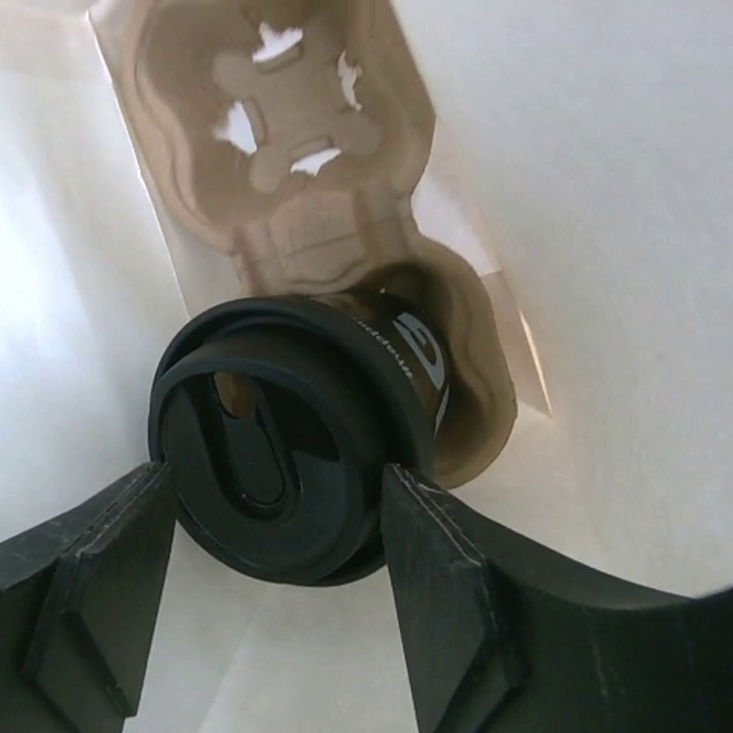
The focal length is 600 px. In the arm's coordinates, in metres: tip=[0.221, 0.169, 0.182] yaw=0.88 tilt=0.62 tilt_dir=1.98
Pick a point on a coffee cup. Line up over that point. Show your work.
Coffee cup: pixel (251, 381)
Going straight down, the gripper lands at: (266, 440)
Error right in the image ≈ -0.005 m
Error up in the image ≈ 0.017 m
Image right, in the arm's axes = (cos(yaw), sin(yaw)) = (cos(0.88), sin(0.88)) = (0.637, 0.771)
Image up, in the arm's axes = (-sin(yaw), cos(yaw)) = (-0.771, 0.637)
Move = error right × image right + error up × image up = -0.005 × (0.637, 0.771) + 0.017 × (-0.771, 0.637) = (-0.016, 0.007) m
Goal = tip + move = (0.221, 0.169) + (-0.016, 0.007) = (0.205, 0.176) m
Length of the move = √((-0.016)² + 0.007²) = 0.017 m
Lined up before moving (within 0.02 m)? 0.017 < 0.02, so yes
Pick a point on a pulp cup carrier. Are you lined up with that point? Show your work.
Pulp cup carrier: pixel (281, 90)
Going straight down, the gripper lands at: (266, 440)
Error right in the image ≈ 0.032 m
Error up in the image ≈ 0.089 m
Image right, in the arm's axes = (cos(yaw), sin(yaw)) = (cos(0.88), sin(0.88)) = (0.637, 0.771)
Image up, in the arm's axes = (-sin(yaw), cos(yaw)) = (-0.771, 0.637)
Move = error right × image right + error up × image up = 0.032 × (0.637, 0.771) + 0.089 × (-0.771, 0.637) = (-0.048, 0.081) m
Goal = tip + move = (0.221, 0.169) + (-0.048, 0.081) = (0.173, 0.250) m
Length of the move = √((-0.048)² + 0.081²) = 0.094 m
Lined up (within 0.02 m)? 0.094 ≥ 0.02, so no
